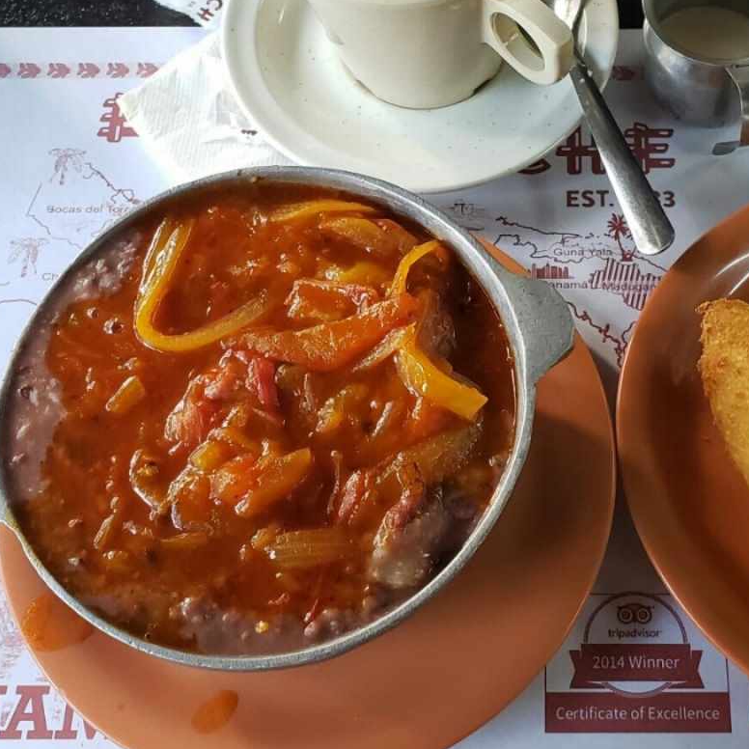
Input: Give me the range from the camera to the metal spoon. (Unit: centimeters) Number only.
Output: 57.0
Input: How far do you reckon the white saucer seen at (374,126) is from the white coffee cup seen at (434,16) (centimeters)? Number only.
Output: 6.5
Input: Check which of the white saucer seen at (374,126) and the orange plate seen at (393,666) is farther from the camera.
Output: white saucer
